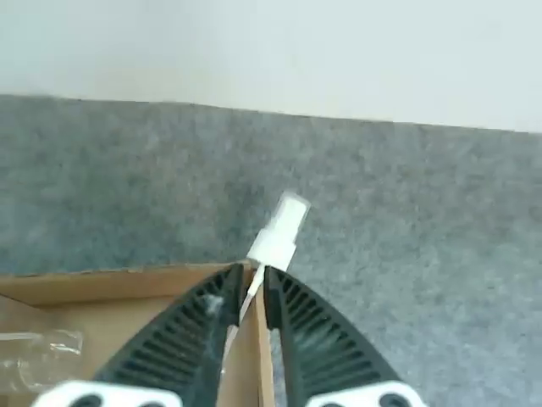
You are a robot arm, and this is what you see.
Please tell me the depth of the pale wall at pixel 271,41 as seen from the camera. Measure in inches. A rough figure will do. 10 in
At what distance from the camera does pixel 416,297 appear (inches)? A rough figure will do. 10 in
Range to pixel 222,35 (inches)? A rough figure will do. 10 in
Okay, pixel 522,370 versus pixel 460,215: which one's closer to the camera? pixel 522,370
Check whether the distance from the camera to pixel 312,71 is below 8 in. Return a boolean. false
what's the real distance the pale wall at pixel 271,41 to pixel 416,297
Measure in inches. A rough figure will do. 8 in
